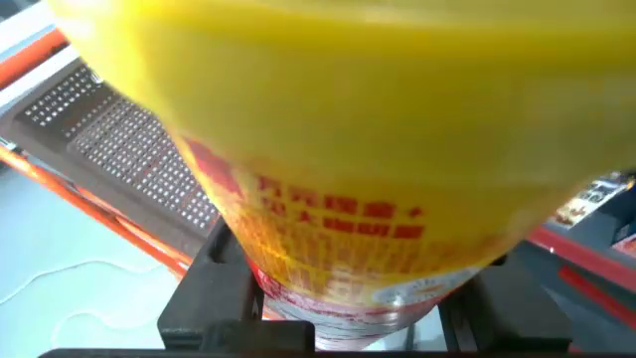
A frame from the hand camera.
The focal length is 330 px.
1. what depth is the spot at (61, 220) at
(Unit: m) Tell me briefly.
The camera sees the spot at (61, 220) at a depth of 1.306 meters.
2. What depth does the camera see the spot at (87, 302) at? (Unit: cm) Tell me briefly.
From the viewpoint of this photo, the spot at (87, 302) is 116.5 centimeters away.
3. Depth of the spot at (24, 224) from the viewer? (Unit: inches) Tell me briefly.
Relative to the camera, the spot at (24, 224) sits at a depth of 51.6 inches.
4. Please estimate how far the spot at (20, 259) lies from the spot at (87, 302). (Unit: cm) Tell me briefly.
The estimated distance from the spot at (87, 302) to the spot at (20, 259) is 36.0 centimeters.
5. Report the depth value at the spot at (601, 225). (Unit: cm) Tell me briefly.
The spot at (601, 225) has a depth from the camera of 68.1 centimeters.
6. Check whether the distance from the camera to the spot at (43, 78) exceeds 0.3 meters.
yes
